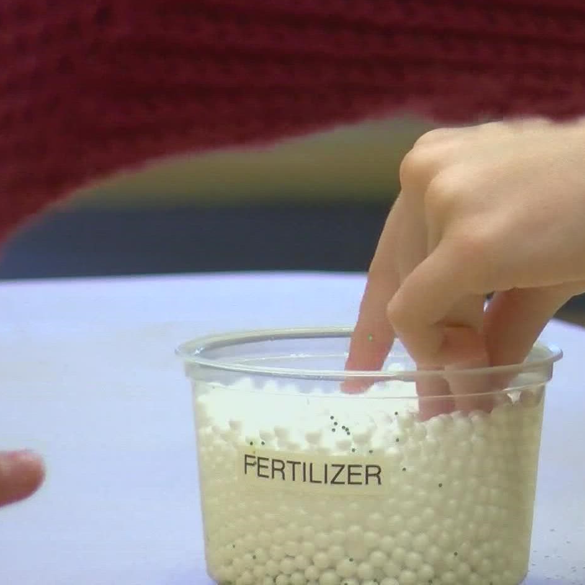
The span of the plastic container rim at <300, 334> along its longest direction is 0.114 m.
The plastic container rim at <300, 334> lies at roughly 0.658 m from the camera.
